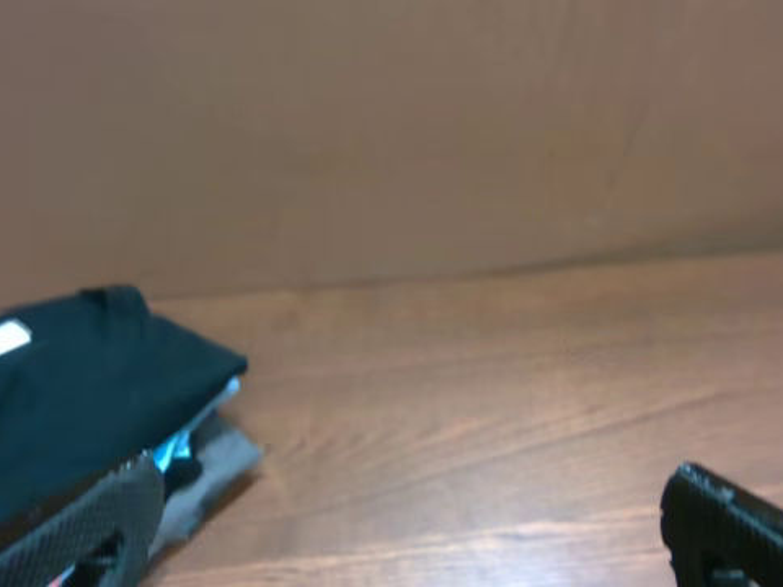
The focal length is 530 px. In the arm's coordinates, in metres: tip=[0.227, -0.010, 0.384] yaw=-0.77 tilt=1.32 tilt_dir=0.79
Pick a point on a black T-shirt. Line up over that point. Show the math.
Black T-shirt: at (39, 406)
Going straight down, the gripper lands: below the image
Offset right in the image ≈ -0.266 m
Offset up in the image ≈ 0.192 m
Image right, in the arm's axes = (cos(yaw), sin(yaw)) = (cos(-0.77), sin(-0.77)) = (0.718, -0.696)
Image up, in the arm's axes = (-sin(yaw), cos(yaw)) = (0.696, 0.718)
Move = offset right · image right + offset up · image up = -0.266 · (0.718, -0.696) + 0.192 · (0.696, 0.718) = (-0.057, 0.323) m
Goal = tip + move = (0.227, -0.010) + (-0.057, 0.323) = (0.170, 0.313) m
Distance to move = √((-0.057)² + 0.323²) = 0.328 m
Lined up to begin with (within 0.02 m)? 0.328 ≥ 0.02, so no
